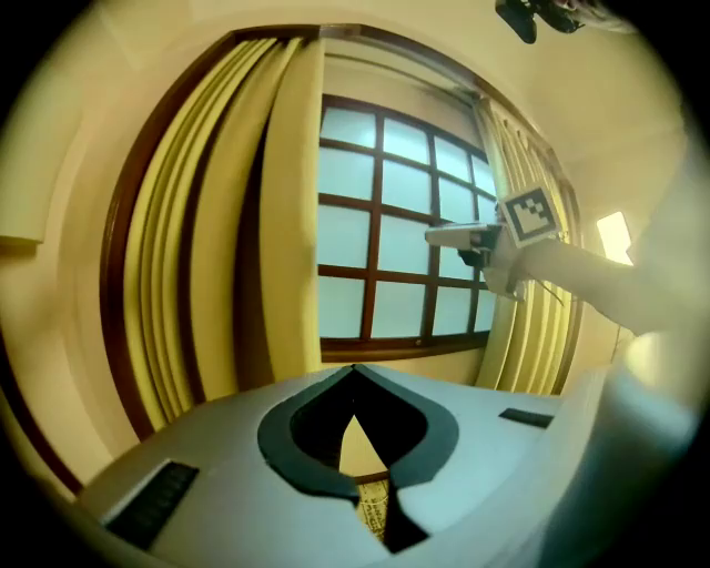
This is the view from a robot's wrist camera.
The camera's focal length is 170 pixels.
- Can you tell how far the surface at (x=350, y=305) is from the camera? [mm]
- 595mm
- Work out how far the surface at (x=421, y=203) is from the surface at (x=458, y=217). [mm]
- 219mm
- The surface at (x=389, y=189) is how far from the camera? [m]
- 0.616m
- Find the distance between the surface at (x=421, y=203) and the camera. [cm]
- 64.4cm
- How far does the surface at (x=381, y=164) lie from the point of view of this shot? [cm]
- 60.5cm
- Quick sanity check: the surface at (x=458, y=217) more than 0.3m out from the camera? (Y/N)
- Y
